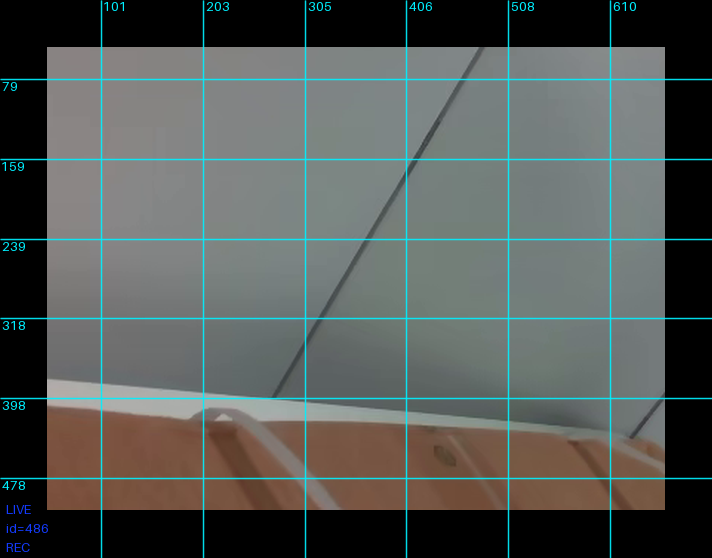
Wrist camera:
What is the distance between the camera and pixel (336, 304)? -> Approximately 73.0 cm.
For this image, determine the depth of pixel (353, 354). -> Approximately 76.7 cm.
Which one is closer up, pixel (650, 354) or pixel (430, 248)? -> Pixel (430, 248).
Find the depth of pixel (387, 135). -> Approximately 66.2 cm.
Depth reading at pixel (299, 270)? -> Approximately 69.4 cm.
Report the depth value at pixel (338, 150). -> Approximately 65.1 cm.
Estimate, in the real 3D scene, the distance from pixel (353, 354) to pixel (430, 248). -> Approximately 11.4 cm.
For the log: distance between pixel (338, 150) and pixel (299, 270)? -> Approximately 10.1 cm.
